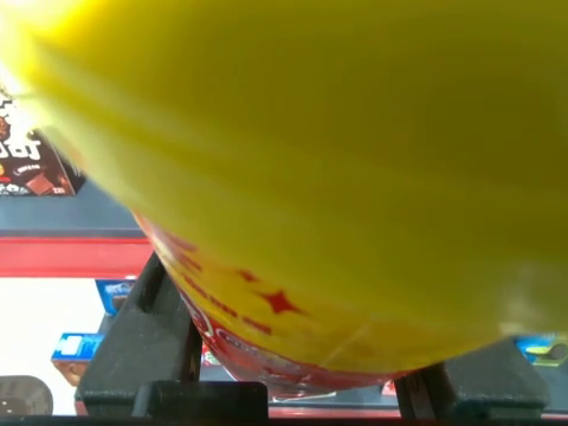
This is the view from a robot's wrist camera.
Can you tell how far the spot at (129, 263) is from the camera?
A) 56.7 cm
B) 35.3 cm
B
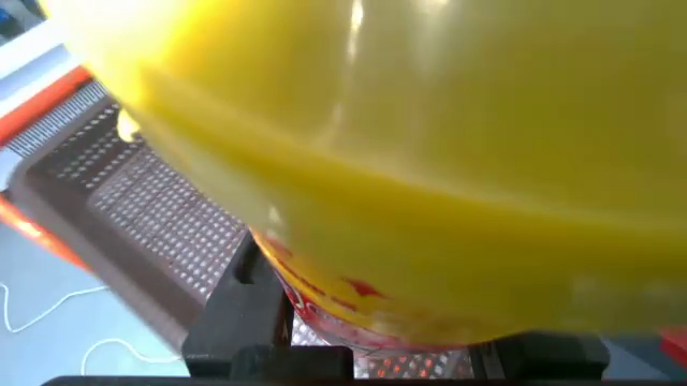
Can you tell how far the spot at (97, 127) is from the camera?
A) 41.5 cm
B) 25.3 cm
A
